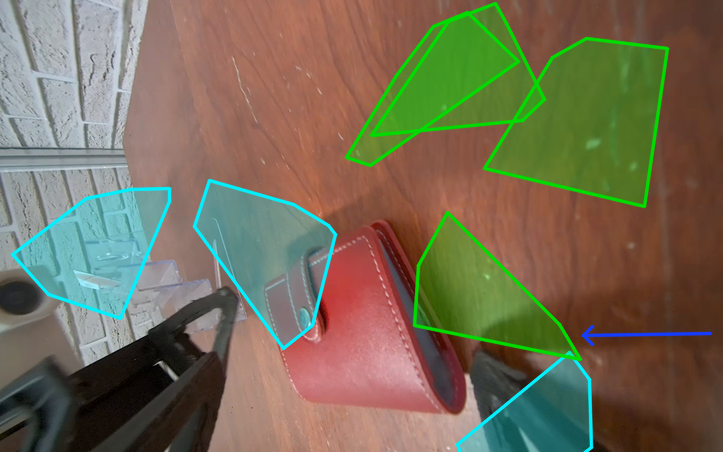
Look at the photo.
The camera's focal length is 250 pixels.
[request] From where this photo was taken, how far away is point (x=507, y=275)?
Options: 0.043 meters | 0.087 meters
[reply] 0.087 meters
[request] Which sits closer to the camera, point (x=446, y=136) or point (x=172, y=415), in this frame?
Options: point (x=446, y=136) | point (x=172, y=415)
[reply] point (x=172, y=415)
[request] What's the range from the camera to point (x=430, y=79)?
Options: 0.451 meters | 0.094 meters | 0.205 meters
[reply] 0.094 meters
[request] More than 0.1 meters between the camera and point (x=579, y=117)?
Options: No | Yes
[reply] No
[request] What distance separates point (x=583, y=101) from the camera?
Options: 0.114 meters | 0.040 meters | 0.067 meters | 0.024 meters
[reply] 0.067 meters
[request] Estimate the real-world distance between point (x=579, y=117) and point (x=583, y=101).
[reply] 0.004 meters
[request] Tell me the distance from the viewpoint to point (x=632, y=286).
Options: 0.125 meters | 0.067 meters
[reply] 0.067 meters
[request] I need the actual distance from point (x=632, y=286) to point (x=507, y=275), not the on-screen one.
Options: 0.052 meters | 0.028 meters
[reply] 0.028 meters
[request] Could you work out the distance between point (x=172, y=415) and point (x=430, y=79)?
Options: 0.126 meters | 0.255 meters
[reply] 0.126 meters
